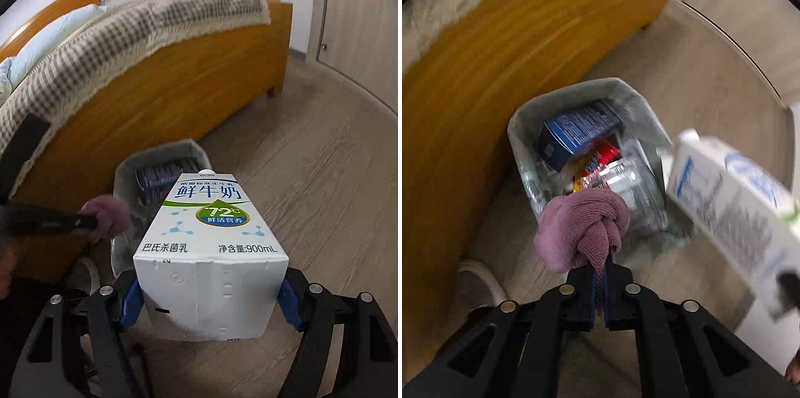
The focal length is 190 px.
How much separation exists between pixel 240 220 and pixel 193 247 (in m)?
0.039

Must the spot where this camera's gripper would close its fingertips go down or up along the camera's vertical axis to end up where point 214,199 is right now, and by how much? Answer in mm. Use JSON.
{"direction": "up", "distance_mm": 39}

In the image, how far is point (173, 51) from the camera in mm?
294

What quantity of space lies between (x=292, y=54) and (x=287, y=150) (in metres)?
0.819

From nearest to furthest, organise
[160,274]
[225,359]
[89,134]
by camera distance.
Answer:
[160,274]
[89,134]
[225,359]

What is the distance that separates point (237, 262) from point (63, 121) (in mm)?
350

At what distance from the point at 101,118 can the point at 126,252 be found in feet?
0.911

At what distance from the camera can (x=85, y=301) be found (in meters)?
0.063

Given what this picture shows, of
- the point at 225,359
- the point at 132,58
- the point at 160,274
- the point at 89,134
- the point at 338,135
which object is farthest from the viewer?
the point at 338,135

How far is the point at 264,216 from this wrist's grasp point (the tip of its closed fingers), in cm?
41.9

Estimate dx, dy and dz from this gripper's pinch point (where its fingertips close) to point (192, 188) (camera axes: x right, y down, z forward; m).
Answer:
(-0.015, -0.049, 0.041)

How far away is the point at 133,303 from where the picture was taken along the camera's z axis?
7.6 centimetres

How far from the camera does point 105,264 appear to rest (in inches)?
20.67

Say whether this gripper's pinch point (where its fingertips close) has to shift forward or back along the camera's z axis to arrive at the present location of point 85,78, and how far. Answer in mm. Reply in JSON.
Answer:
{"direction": "forward", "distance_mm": 97}

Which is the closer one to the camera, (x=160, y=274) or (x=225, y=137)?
(x=160, y=274)

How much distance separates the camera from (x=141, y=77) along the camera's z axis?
0.299 metres

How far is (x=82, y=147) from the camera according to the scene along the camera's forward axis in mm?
322

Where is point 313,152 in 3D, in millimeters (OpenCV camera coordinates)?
(392, -165, 555)

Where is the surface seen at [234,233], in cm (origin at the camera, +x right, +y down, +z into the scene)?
(1.9, 1.8, 9.8)

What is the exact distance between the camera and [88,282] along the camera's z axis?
0.504 m

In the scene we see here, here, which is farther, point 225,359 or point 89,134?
point 225,359

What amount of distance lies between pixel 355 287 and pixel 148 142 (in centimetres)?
70.7

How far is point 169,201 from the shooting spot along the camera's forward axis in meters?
0.141

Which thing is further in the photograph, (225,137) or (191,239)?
(225,137)

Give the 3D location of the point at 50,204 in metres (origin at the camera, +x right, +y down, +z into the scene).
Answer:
(-0.342, 0.009, 0.333)

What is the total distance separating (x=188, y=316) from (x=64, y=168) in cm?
38.0

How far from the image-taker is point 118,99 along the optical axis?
30.4cm
